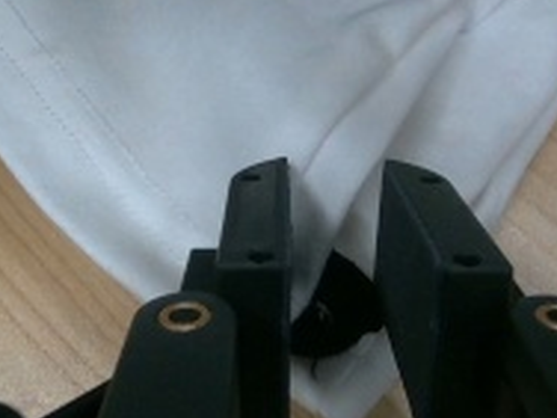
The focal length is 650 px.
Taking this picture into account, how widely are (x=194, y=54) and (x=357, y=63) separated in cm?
3.6

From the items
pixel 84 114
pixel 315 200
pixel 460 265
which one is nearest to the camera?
pixel 460 265

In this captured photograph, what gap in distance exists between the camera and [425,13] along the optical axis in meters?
0.14

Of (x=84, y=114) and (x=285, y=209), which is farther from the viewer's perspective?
(x=84, y=114)

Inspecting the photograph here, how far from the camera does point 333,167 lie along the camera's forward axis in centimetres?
11.5

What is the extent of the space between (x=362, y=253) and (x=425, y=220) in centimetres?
2.7

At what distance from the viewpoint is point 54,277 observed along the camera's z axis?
0.13 metres

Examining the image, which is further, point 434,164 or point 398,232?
point 434,164

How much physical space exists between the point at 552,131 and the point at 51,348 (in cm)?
11.2

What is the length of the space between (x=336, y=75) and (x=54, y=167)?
59mm

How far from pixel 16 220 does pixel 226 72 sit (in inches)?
2.14

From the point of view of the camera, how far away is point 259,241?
8.0cm

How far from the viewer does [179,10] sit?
14.8 cm

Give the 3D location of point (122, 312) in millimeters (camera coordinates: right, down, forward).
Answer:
(-29, 19, 122)

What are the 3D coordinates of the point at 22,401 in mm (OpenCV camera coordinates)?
(-48, 36, 120)

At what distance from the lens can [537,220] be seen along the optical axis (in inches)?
5.14

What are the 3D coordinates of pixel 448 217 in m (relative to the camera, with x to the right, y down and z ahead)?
(0.022, 0.001, 0.084)

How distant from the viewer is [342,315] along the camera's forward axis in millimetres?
100

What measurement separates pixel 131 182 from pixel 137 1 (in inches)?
2.13

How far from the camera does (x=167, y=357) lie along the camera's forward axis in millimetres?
65

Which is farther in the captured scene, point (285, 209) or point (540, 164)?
point (540, 164)

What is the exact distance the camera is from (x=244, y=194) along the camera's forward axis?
9.2cm

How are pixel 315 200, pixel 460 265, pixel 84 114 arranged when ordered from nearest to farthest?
pixel 460 265 < pixel 315 200 < pixel 84 114
